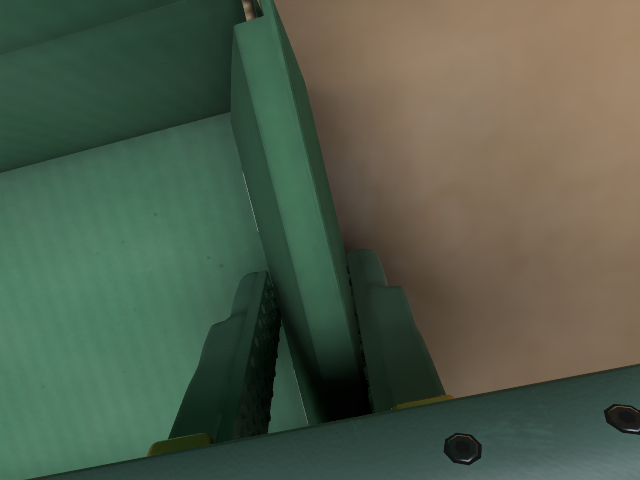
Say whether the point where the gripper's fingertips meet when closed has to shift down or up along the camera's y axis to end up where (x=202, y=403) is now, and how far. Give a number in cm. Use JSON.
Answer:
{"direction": "down", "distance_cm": 2.0}

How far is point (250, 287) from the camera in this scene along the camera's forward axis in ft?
0.451

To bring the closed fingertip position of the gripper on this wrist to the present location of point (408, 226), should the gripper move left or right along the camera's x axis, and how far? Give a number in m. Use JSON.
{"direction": "right", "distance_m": 0.038}

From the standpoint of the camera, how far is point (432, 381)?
83 millimetres

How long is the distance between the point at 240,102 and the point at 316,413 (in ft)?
0.298

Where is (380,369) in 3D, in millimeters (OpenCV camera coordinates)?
(13, 28, 90)

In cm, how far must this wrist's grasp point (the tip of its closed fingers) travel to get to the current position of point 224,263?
4.2

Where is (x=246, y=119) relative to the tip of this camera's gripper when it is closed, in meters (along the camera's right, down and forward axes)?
(-0.015, -0.046, -0.049)

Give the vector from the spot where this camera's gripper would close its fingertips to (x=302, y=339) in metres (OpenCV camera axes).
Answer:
(-0.002, 0.010, -0.043)

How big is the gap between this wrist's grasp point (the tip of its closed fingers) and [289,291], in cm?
4.3

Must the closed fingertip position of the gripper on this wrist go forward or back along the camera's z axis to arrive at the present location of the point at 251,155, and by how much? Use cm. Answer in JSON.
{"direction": "back", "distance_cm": 3.8}

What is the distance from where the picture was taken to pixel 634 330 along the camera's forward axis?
0.167 m

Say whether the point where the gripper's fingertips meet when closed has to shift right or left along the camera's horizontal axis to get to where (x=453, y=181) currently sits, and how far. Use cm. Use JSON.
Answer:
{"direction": "right", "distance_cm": 5.5}

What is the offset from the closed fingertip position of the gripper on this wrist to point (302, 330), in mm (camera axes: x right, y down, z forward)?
(-2, 6, -49)

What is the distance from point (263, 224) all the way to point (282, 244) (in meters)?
0.038

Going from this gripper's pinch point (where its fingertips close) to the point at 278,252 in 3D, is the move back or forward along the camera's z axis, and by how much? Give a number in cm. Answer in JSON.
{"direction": "back", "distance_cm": 4.1}

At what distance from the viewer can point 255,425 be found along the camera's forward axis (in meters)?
0.098

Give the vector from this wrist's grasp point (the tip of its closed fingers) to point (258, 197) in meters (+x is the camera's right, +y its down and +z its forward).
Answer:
(-0.016, -0.029, -0.026)

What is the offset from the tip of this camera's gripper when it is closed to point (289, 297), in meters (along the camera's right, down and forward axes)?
(-0.006, -0.001, -0.038)
